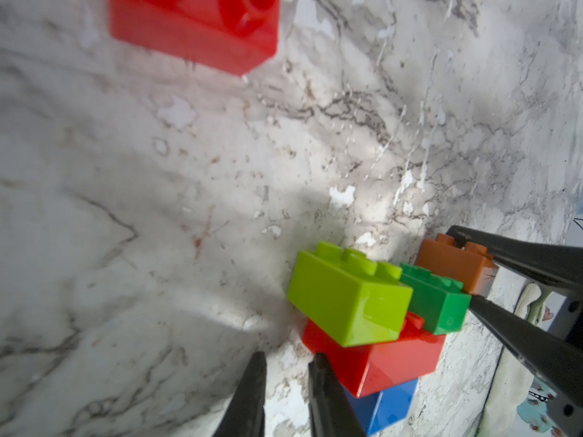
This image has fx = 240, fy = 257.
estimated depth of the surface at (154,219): 66 millimetres
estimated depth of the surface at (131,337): 68 millimetres
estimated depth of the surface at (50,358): 58 millimetres
